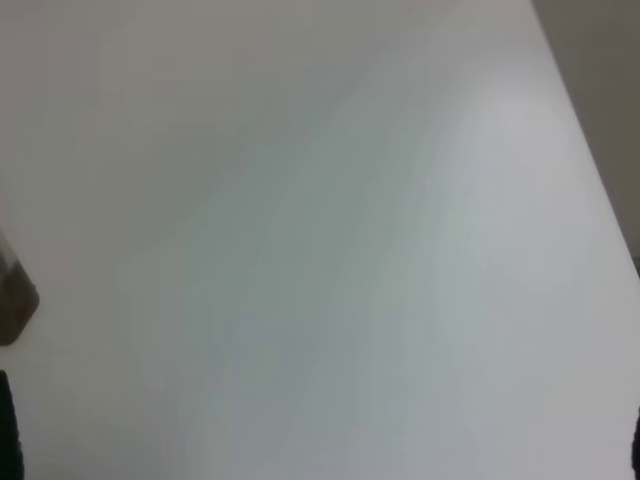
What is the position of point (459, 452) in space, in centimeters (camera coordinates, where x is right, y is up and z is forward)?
(7.5, -11.4, 40.3)

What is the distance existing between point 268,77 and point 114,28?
0.124 m

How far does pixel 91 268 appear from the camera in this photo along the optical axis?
17.36 inches

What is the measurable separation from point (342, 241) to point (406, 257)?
0.139ft

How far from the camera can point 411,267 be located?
18.51 inches

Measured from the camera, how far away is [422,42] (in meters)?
0.604

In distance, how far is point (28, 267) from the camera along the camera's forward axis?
1.432ft

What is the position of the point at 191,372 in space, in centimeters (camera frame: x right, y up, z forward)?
(-7.1, -7.3, 40.9)

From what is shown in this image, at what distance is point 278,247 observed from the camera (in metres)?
0.466

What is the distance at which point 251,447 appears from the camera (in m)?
0.388

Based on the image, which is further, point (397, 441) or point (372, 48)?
point (372, 48)

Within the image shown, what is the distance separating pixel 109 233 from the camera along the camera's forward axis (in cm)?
45.8

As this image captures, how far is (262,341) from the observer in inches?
16.77

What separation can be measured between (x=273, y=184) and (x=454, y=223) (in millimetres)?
123

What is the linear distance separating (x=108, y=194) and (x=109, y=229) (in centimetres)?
2.9

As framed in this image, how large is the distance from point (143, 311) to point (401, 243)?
0.168 m

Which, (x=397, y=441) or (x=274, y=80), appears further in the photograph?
(x=274, y=80)

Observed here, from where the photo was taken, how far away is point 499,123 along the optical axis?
0.559m

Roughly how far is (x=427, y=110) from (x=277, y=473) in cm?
29.6

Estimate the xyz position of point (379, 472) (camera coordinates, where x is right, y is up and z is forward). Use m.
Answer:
(0.031, -0.121, 0.390)
